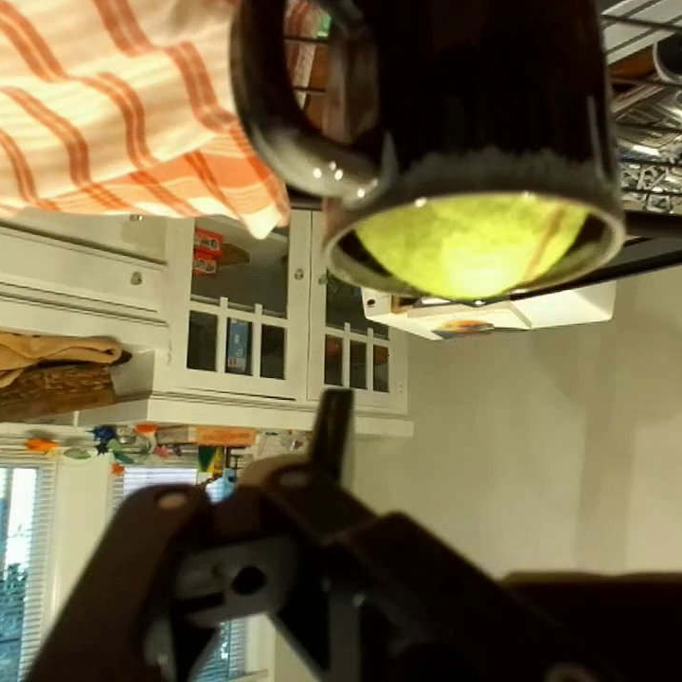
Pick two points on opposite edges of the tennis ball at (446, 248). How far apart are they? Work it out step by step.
Actual span ≈ 5.0 cm
Edges: (371, 254), (575, 239)
Apparent span = √((575 − 371)² + (254 − 239)²) = 205 px
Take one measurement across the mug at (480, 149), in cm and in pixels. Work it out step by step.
Actual span ≈ 8.0 cm
Edges: (254, 149), (615, 149)
Apparent span = 615 − 254 = 361 px
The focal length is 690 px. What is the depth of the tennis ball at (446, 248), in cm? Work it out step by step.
Distance from the camera = focal length × actual span / apparent span = 690 × 5.0 / 205 = 16.8 cm
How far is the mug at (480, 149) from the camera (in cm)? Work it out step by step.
Distance from the camera = focal length × actual span / apparent span = 690 × 8.0 / 361 = 15.3 cm
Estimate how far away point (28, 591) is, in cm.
222.3
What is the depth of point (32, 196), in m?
0.268
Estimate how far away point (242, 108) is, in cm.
13.6
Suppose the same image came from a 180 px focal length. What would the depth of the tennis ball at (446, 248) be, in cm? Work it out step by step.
Distance from the camera = focal length × actual span / apparent span = 180 × 5.0 / 205 = 4.4 cm
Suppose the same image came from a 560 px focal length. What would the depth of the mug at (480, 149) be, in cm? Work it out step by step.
Distance from the camera = focal length × actual span / apparent span = 560 × 8.0 / 361 = 12.4 cm
